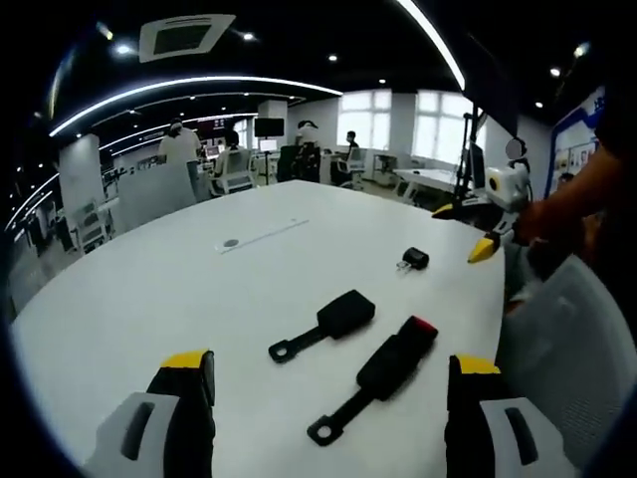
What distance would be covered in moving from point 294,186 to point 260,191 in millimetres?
188

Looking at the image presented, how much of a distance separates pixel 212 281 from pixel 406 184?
220.9 cm

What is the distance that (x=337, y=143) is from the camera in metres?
4.58

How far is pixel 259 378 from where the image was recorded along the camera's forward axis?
0.21 metres

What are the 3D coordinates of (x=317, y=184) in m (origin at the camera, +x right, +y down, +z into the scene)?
(-0.064, -0.393, 1.136)

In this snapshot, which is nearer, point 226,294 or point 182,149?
point 226,294

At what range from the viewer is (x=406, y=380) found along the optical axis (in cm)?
21.1

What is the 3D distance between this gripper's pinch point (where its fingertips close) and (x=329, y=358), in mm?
150

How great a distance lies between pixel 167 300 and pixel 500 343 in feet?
1.99

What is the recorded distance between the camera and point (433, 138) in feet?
10.28

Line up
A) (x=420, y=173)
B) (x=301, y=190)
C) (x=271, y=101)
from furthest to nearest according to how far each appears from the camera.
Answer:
(x=271, y=101) > (x=420, y=173) > (x=301, y=190)

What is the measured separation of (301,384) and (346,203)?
70.6 cm

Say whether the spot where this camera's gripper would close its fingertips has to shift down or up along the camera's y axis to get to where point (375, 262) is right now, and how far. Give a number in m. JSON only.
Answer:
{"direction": "up", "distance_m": 0.042}

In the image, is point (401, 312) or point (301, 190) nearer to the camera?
point (401, 312)

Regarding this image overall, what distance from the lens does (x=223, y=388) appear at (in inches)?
7.62

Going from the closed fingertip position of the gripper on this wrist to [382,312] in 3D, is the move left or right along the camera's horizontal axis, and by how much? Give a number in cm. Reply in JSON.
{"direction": "right", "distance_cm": 8.2}

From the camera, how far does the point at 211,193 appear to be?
2639 millimetres

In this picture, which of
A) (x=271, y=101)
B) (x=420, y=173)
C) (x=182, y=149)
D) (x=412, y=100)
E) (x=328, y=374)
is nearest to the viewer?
(x=328, y=374)

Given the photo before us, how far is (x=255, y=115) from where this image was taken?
5120 mm

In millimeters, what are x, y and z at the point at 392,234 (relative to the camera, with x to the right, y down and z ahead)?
(179, -57, 568)

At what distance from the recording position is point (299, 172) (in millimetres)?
2842

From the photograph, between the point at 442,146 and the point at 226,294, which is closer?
the point at 226,294

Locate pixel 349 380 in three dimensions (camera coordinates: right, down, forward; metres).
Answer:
(0.025, 0.150, 0.217)

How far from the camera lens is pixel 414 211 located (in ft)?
2.48

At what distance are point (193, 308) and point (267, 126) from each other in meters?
3.89

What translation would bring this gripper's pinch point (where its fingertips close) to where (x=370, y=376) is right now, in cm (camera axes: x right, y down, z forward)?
(4.3, 7.6, 8.5)

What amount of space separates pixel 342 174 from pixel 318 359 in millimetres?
3795
